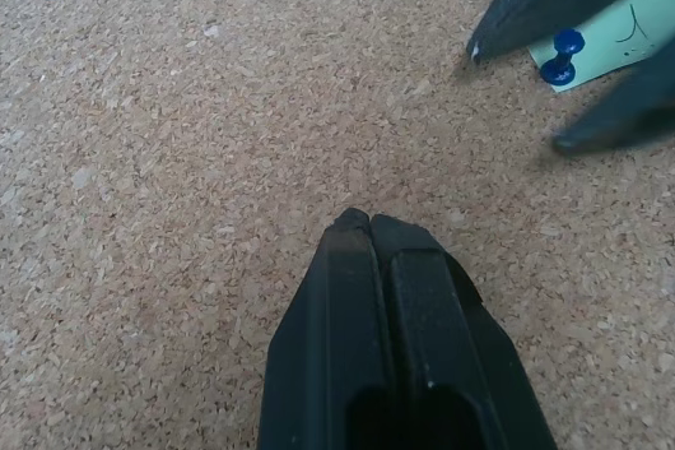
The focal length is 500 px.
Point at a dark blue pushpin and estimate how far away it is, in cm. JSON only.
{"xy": [557, 72], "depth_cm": 12.1}
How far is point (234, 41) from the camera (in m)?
0.14
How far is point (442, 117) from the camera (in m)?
0.12
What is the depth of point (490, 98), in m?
0.12
